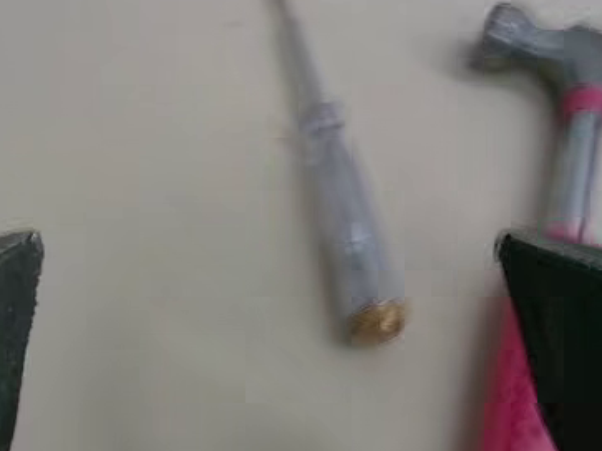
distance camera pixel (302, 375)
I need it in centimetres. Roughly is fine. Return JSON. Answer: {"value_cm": 14}
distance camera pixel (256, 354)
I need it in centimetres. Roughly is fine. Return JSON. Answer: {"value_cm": 15}
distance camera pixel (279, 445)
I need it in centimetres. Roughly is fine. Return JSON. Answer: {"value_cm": 13}
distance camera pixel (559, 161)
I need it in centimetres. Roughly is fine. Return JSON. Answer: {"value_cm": 19}
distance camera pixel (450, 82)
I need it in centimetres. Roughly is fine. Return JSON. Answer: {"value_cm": 20}
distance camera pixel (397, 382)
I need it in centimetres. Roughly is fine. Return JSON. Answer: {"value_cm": 15}
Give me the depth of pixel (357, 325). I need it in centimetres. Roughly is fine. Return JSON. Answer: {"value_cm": 15}
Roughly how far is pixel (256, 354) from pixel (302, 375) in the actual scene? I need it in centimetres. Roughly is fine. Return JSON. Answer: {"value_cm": 1}
